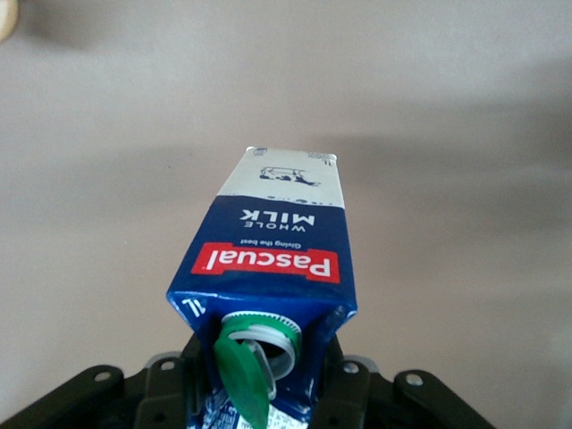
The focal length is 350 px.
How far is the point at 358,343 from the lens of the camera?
2.219ft

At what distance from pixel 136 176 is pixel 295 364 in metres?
0.495

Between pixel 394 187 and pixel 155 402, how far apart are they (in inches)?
20.47

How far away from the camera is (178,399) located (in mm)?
95

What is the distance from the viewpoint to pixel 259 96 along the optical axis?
0.502 m

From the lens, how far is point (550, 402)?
0.754m

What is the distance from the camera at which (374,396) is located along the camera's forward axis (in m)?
0.107

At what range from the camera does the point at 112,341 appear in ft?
2.157

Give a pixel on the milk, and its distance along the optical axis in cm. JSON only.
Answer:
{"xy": [273, 232], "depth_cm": 15.0}

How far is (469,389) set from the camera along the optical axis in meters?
0.732

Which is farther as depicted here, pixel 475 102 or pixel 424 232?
pixel 424 232

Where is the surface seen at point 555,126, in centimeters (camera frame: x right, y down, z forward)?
(41.0, -14.1, 52.8)

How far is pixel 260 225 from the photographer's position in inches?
6.06

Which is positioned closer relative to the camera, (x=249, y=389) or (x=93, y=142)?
(x=249, y=389)

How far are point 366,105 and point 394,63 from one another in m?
0.068

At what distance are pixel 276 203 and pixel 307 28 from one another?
1.286 ft

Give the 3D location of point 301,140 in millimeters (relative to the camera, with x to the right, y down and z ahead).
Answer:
(19, -118, 528)

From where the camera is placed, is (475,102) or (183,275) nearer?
(183,275)
